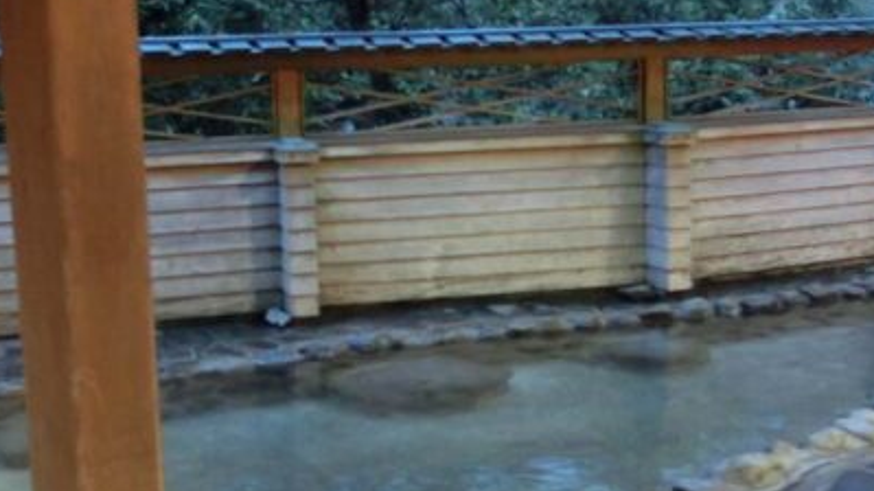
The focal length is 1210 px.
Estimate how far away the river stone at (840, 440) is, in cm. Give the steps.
Edges: (808, 444), (863, 440)
Real span ≈ 19.9 cm
Apparent span = √((863 − 808)² + (444 − 440)²) = 55 px
Depth = focal length × real span ÷ apparent span = 1210 × 19.9 ÷ 55 = 437.8 cm
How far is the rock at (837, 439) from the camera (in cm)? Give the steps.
Edges: (808, 444), (863, 440)
Real span ≈ 19.9 cm
Apparent span = √((863 − 808)² + (444 − 440)²) = 55 px
Depth = focal length × real span ÷ apparent span = 1210 × 19.9 ÷ 55 = 437.8 cm
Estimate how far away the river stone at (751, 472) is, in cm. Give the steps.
Edges: (725, 474), (784, 466)
Real span ≈ 20.0 cm
Apparent span = √((784 − 725)² + (474 − 466)²) = 60 px
Depth = focal length × real span ÷ apparent span = 1210 × 20.0 ÷ 60 = 403.3 cm
